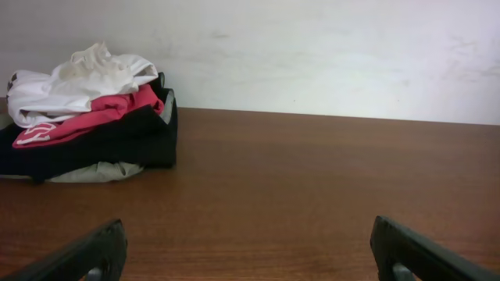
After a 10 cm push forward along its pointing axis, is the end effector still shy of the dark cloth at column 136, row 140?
Yes.

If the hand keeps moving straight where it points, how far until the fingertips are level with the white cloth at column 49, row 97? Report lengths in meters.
0.302 m.

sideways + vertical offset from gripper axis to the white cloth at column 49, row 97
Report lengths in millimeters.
Left: 308 mm; down: 37 mm.

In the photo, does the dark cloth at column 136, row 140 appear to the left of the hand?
Yes.

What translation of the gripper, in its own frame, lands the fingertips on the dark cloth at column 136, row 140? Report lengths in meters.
Left: 0.177 m; down: 0.097 m; forward: 0.279 m.

